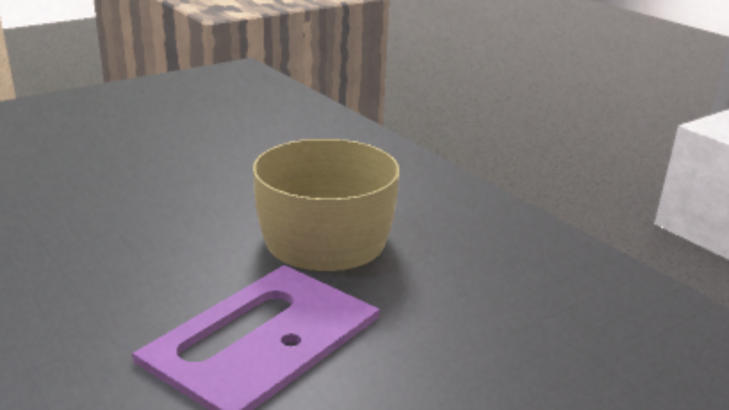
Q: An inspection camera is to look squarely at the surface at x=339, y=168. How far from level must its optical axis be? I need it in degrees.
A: 4°
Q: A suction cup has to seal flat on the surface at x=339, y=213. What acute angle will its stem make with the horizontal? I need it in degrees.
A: 1°
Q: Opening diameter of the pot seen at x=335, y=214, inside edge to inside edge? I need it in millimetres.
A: 129 mm
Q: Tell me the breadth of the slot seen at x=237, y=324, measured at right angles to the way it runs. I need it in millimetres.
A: 31 mm
